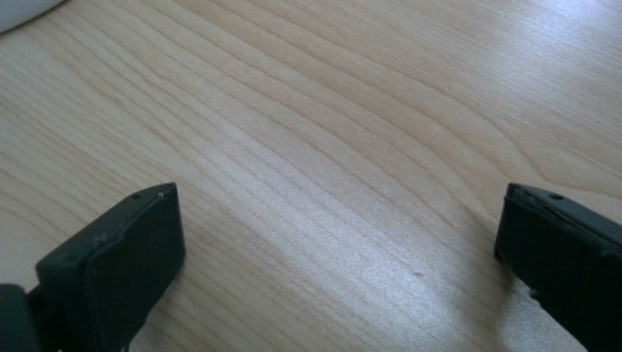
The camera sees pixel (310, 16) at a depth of 0.143 meters.
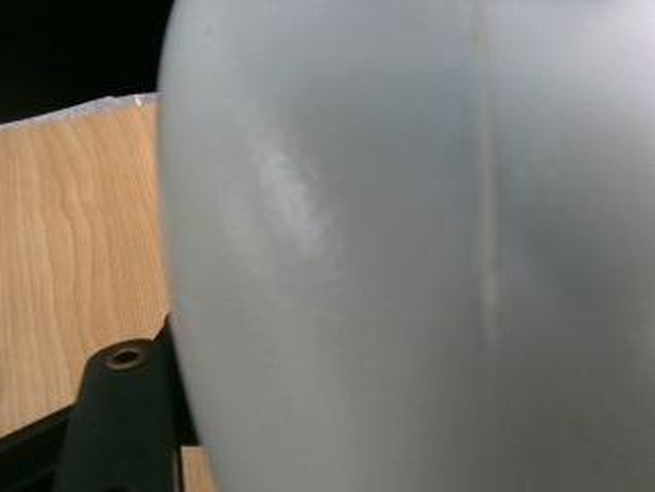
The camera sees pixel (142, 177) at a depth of 0.403 meters.
